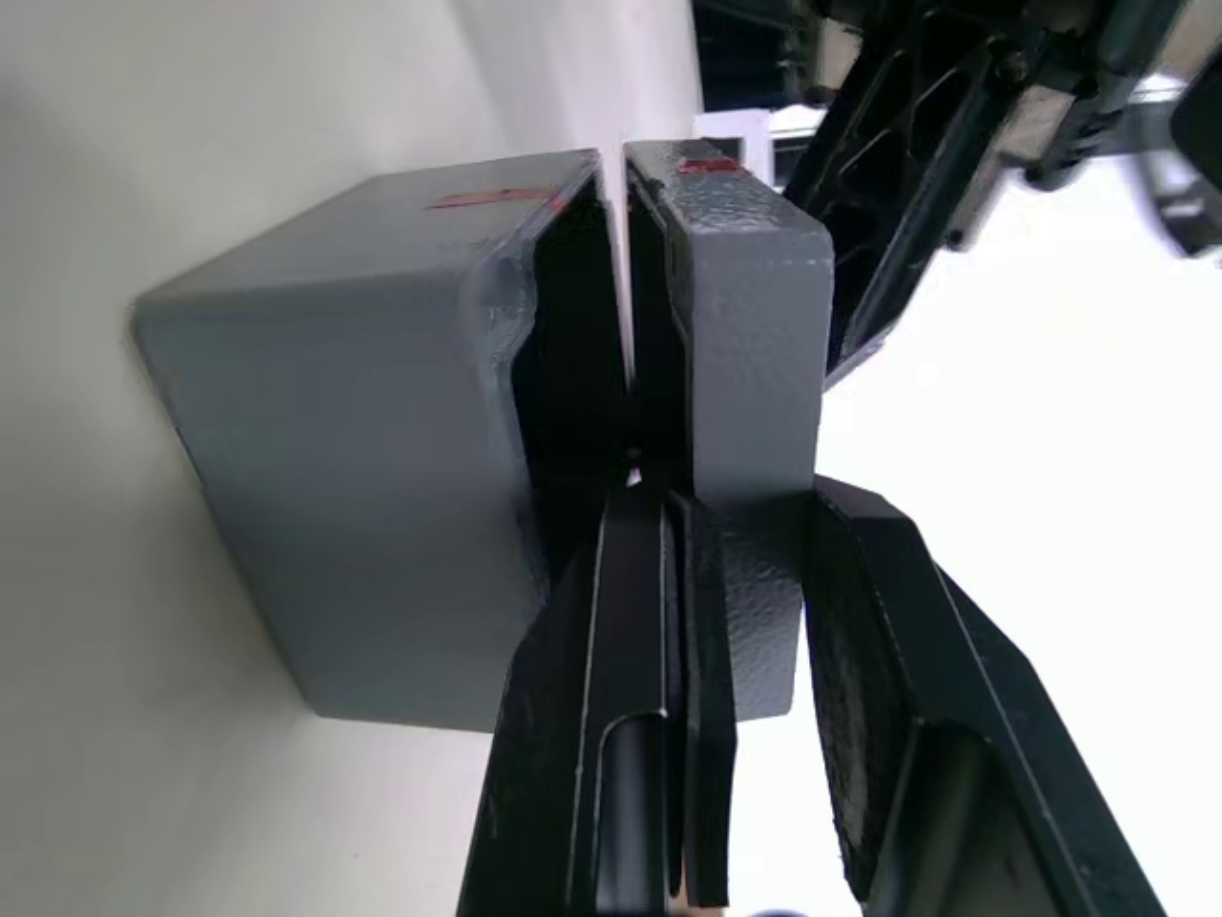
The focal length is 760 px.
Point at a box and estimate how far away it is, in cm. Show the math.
Pixel: (363, 478)
Edge pixels: (190, 456), (815, 424)
Size in pixels = sqrt((815 - 190)^2 + (456 - 424)^2) = 626 px
Physical size: about 7.2 cm
Distance = focal length * physical size / size in pixels = 760 * 7.2 / 626 = 8.7 cm
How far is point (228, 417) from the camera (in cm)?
8.5
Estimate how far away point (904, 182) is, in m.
0.120
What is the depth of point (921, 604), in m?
0.065
